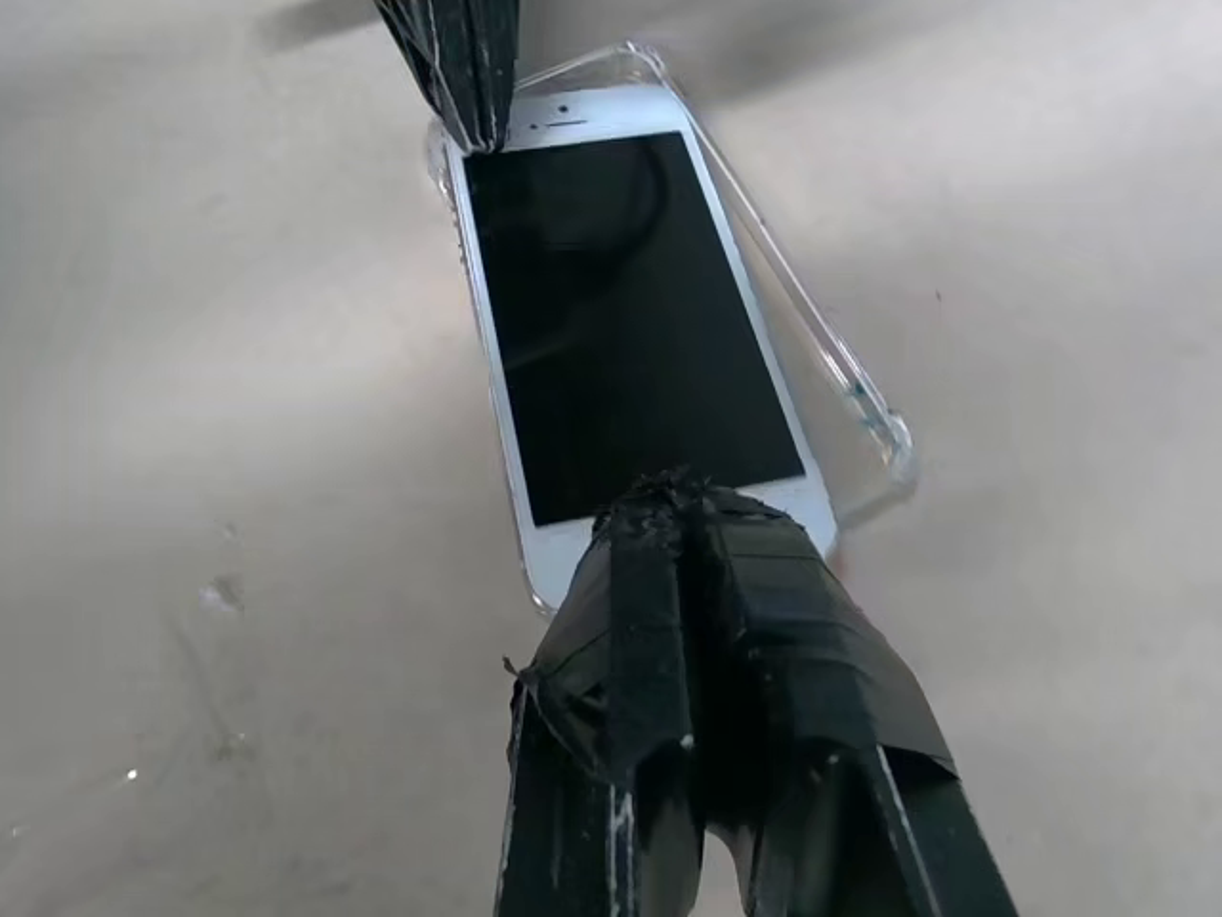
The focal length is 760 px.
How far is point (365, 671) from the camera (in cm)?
14.0
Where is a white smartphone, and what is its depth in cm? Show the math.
Position in the image: (621, 323)
Edge pixels: (491, 362), (756, 308)
Size in the image = sqrt((756 - 491)**2 + (362 - 308)**2) = 270 px
Real size ~ 5.8 cm
Depth = focal length * real size / size in the image = 760 * 5.8 / 270 = 16.3 cm
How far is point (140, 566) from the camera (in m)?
0.147
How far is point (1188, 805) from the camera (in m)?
0.127
